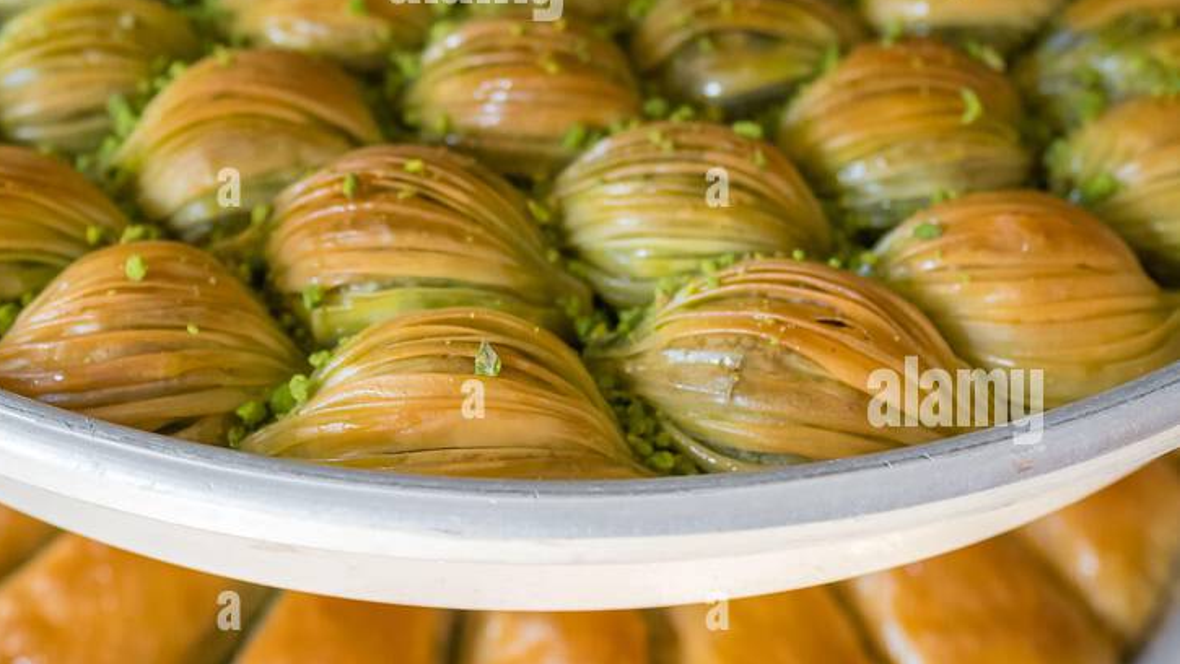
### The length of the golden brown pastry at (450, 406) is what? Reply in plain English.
Looks like 6.8cm.

